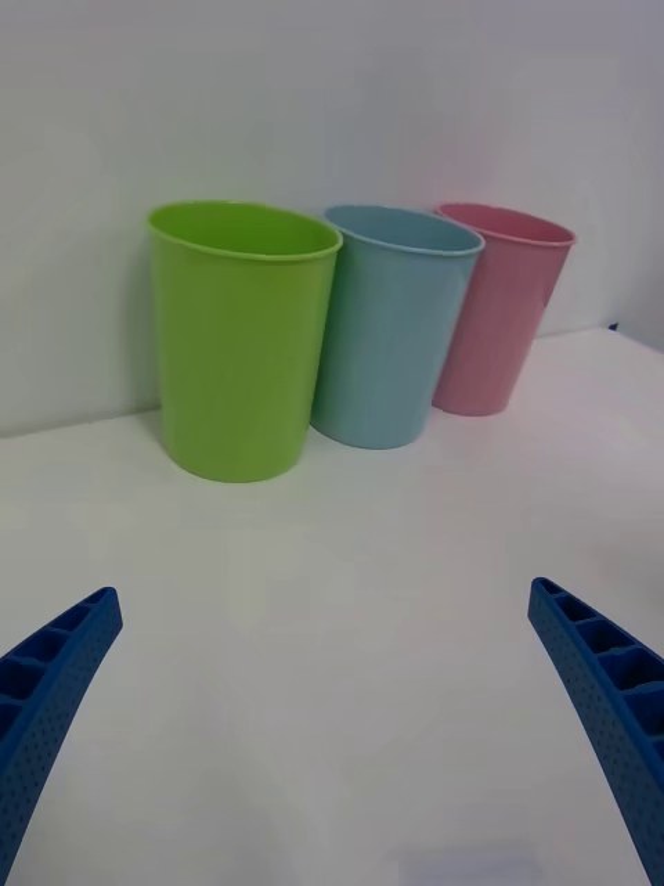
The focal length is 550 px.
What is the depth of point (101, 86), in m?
0.423
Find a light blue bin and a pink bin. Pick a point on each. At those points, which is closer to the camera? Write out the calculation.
Light blue bin: pixel (397, 296), depth ≈ 50.2 cm
Pink bin: pixel (508, 294), depth ≈ 60.1 cm
Comparison: 50.2 < 60.1
Answer: light blue bin
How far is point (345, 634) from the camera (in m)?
0.399
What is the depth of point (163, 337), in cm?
46.5
